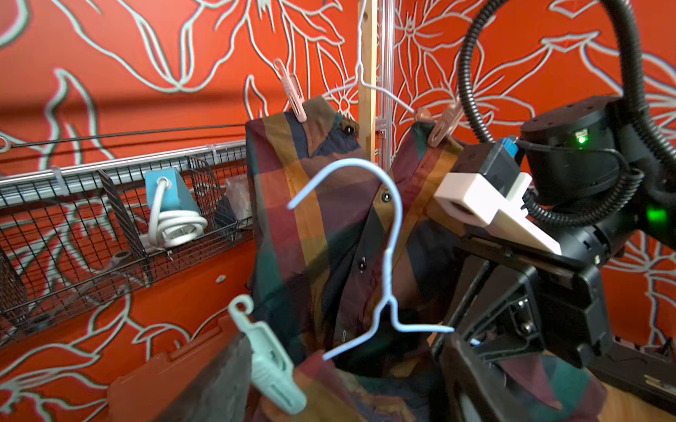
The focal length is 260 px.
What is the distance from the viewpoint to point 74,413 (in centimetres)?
44.8

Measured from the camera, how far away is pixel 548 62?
20.73 inches

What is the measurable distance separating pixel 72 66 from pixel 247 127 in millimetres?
225

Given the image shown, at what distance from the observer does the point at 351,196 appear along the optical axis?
12.98 inches

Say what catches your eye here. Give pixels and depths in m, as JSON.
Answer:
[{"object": "orange case", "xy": [167, 374], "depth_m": 0.471}, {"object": "mint clothespin", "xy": [270, 366], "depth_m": 0.149}]

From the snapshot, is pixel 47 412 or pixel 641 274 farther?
pixel 641 274

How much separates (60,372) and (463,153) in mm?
630

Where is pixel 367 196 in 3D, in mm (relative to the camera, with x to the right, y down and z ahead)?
(39, -18, 326)

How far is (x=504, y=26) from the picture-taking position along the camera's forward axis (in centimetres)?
55.9

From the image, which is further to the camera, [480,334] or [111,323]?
[111,323]

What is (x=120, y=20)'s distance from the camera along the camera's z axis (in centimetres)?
36.1

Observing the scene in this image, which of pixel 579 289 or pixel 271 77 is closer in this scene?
pixel 579 289

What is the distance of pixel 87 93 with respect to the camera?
14.15 inches

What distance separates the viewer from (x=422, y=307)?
0.981 ft

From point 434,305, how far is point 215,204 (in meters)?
0.402

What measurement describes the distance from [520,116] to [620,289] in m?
0.429

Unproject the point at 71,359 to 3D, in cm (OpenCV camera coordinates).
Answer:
(-41.4, 21.6, 42.9)

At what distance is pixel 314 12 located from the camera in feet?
1.881
